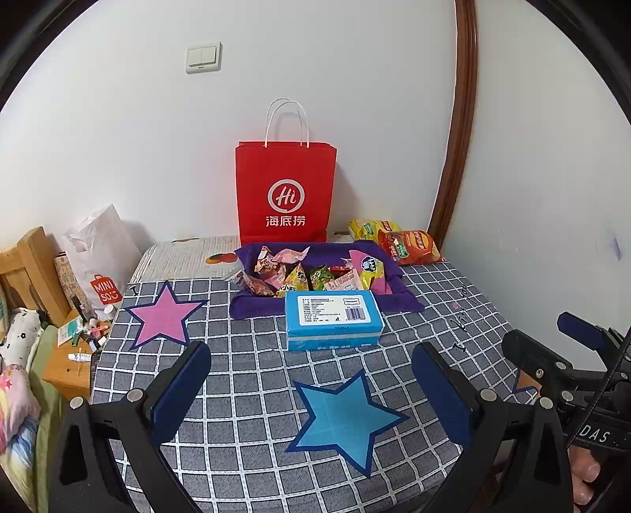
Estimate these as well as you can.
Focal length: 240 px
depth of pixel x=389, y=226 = 69.6 cm
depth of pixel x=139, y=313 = 39.5 cm
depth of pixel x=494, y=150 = 51.1 cm
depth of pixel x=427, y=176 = 71.7 cm
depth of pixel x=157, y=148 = 47.2 cm
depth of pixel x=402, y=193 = 73.6 cm
